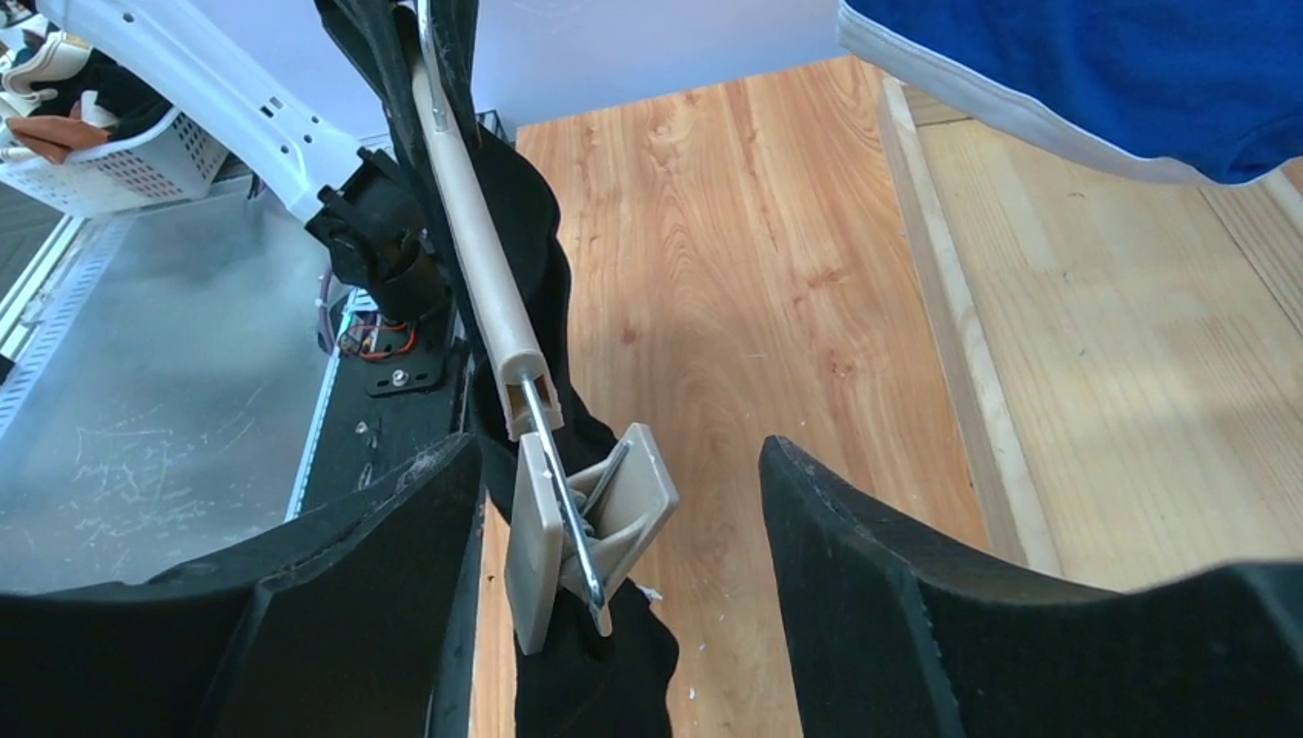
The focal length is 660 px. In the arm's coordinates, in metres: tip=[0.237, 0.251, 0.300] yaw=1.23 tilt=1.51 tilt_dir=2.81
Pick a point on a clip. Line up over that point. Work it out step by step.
Clip: pixel (621, 491)
Where the gripper would land: (619, 451)
Offset right in the picture: about 0.001 m
Offset up in the picture: about -0.010 m
Picture right, in the arm's axes = (cos(yaw), sin(yaw)) = (cos(1.23), sin(1.23)) = (0.334, 0.942)
Picture up, in the arm's axes = (-sin(yaw), cos(yaw)) = (-0.942, 0.334)
Move = offset right * picture right + offset up * picture up = 0.001 * (0.334, 0.942) + (-0.010) * (-0.942, 0.334) = (0.010, -0.002) m
Goal = tip + move = (0.237, 0.251) + (0.010, -0.002) = (0.247, 0.249) m
Length of the move = sqrt(0.010^2 + (-0.002)^2) = 0.010 m
Lined up to begin with (within 0.02 m)? 0.010 < 0.02, so yes
